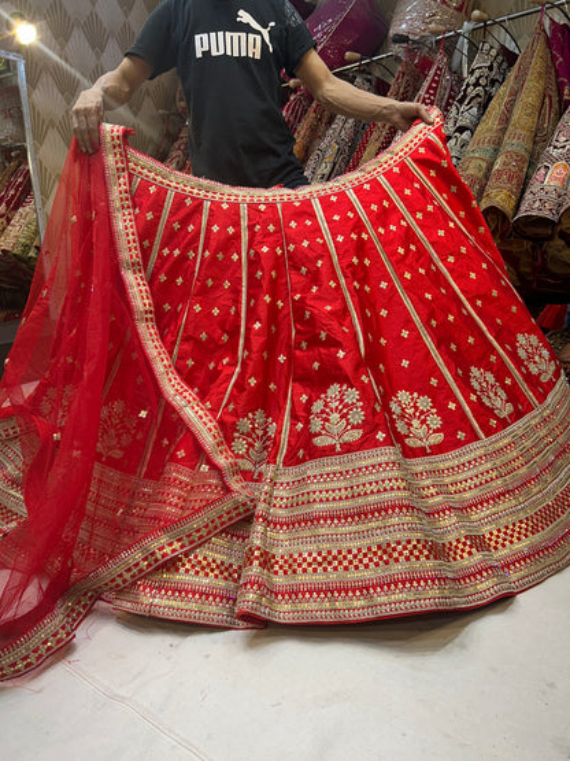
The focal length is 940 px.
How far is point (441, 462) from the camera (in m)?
2.312
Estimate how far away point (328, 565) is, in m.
2.186
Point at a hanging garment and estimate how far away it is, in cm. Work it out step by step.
Location: (513, 133)
Edge pixels: (485, 218), (540, 21)
Span in pixels = sqrt((540 - 485)^2 + (218 - 21)^2) = 205 px
Real span ≈ 75.0 cm
Depth = focal length * real span / span in pixels = 940 * 75.0 / 205 = 343.9 cm
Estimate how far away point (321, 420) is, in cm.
233.5
